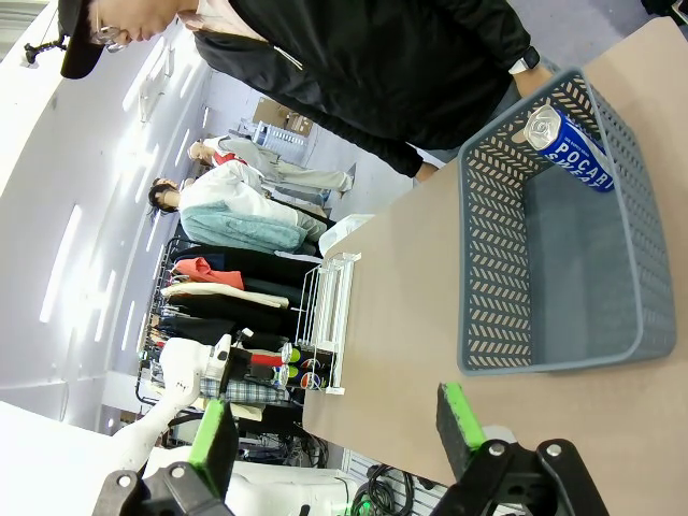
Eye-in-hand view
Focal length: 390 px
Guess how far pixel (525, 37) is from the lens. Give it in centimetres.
52.5 cm.
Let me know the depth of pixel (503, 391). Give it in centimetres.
49.8 cm.
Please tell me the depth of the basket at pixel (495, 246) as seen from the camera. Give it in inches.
19.4 in.
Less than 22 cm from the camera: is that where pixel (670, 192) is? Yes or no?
No.
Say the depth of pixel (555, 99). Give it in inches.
15.2 in.
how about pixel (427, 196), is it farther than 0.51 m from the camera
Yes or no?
Yes.
